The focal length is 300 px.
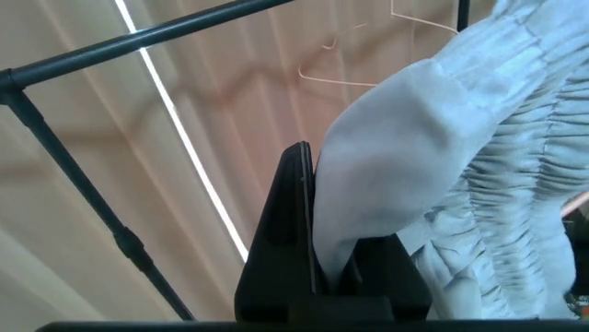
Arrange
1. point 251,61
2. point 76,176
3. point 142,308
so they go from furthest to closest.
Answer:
point 142,308 → point 251,61 → point 76,176

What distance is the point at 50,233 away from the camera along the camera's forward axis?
0.599 metres

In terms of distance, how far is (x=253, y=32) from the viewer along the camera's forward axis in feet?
1.810

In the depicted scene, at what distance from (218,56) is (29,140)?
35.8 cm

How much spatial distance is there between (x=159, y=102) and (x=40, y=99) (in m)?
0.183

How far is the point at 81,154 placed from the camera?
555 mm

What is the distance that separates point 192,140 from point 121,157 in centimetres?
13.9

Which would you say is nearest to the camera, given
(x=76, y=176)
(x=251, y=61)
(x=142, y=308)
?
(x=76, y=176)

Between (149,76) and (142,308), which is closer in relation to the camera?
(149,76)

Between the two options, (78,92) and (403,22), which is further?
(403,22)

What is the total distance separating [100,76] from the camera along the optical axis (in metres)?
0.498

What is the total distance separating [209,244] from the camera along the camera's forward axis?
79.3 cm

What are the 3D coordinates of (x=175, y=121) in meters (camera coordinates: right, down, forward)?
(-0.227, -0.086, 0.583)

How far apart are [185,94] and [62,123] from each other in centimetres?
21.5

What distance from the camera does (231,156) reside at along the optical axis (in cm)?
67.1

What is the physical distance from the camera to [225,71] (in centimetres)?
56.9

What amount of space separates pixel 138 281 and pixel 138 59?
0.576 meters

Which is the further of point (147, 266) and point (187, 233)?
point (187, 233)

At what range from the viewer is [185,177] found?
0.655 m

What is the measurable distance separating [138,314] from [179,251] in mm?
271

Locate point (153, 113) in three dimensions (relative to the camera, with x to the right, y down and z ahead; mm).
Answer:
(-260, -97, 559)

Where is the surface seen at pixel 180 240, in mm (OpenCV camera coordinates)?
(-276, 187, 742)

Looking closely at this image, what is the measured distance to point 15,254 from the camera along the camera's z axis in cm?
58.1
